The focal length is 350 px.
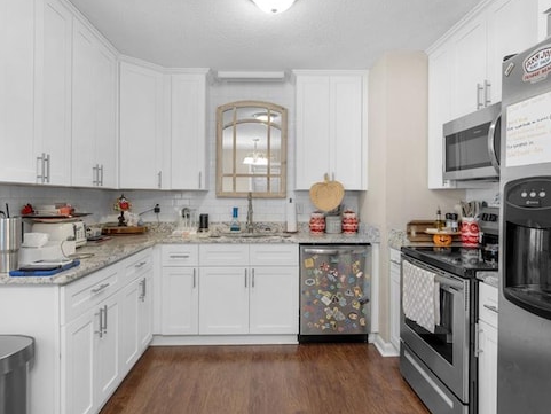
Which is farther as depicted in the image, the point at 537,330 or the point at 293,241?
the point at 293,241

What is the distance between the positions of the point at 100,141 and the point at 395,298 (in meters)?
2.76

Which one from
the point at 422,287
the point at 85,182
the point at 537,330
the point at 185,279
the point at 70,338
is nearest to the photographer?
the point at 537,330

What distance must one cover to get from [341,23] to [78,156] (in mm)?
2134

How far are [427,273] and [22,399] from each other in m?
2.14

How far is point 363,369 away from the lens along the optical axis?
2.75 meters

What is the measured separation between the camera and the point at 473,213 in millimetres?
2822

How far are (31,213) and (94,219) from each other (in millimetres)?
1085

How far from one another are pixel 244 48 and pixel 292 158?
1.27m

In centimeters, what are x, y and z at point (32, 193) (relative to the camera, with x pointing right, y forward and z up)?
(-173, 244, 10)

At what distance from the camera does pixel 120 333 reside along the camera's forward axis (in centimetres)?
236

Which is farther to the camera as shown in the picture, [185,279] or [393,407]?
[185,279]

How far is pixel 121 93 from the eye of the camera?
3181 millimetres

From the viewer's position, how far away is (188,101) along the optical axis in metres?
3.46

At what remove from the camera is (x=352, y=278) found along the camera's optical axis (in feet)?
10.4

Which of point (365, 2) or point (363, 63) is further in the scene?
point (363, 63)

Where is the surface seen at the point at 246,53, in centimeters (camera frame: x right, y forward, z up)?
(-26, 307, 135)

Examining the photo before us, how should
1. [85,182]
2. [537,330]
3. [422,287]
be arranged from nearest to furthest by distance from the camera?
[537,330]
[422,287]
[85,182]

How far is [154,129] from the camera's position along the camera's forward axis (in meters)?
3.39

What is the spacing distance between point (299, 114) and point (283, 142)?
379 millimetres

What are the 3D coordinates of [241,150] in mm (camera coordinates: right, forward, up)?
(-373, 3760, 604)

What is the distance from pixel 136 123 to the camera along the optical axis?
10.8 feet

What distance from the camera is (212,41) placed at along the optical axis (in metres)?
2.84
